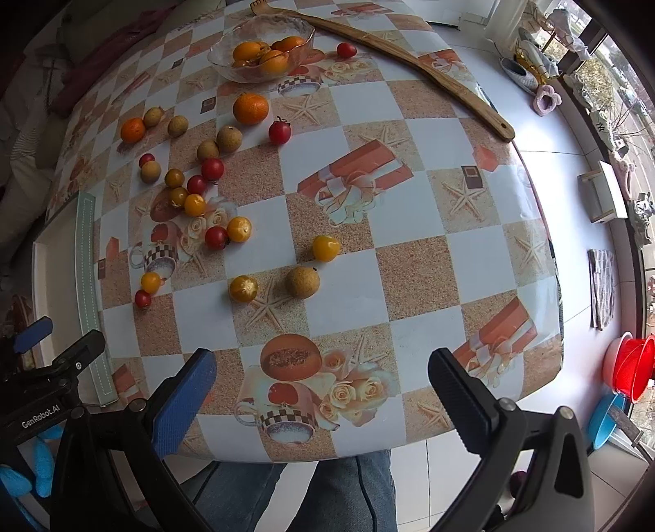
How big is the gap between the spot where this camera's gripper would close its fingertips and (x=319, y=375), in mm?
84

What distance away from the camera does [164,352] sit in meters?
0.216

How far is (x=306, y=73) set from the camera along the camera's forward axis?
8.77 inches

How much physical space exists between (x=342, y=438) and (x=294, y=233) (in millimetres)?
185

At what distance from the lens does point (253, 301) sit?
21.1 centimetres

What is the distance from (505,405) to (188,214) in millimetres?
262

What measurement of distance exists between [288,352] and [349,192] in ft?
0.481

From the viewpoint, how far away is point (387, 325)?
200 millimetres

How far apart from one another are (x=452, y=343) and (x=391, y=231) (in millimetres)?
110

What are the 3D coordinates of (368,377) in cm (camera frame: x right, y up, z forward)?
(3.9, -8.1, 19.5)

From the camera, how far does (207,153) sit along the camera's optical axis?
0.674 feet

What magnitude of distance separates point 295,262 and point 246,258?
1.75 inches

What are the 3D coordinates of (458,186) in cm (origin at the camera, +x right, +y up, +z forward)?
(12.9, 8.7, 20.1)

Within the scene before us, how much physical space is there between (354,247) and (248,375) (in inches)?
5.70

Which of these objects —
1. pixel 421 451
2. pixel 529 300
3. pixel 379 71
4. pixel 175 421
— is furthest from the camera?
pixel 421 451

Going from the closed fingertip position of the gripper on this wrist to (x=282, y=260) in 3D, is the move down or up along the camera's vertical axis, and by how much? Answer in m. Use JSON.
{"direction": "up", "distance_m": 0.052}

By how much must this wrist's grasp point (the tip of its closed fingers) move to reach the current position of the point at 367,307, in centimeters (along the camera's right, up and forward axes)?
(3.6, 1.4, 7.3)

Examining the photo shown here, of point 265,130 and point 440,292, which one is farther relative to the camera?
point 265,130

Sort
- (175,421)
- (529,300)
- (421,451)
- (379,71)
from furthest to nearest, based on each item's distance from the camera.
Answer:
(421,451), (379,71), (529,300), (175,421)

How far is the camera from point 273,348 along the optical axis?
0.679 ft

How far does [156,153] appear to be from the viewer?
23.3 centimetres

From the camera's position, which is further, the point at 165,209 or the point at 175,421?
the point at 165,209

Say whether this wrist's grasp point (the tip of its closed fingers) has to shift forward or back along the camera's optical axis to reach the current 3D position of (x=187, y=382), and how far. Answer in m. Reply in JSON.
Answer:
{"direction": "back", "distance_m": 0.050}

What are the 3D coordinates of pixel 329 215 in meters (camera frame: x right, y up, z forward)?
(0.007, 0.054, 0.210)

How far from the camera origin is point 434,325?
19.5cm

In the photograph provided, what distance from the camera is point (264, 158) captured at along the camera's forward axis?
0.219 meters

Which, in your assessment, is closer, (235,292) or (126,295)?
(235,292)
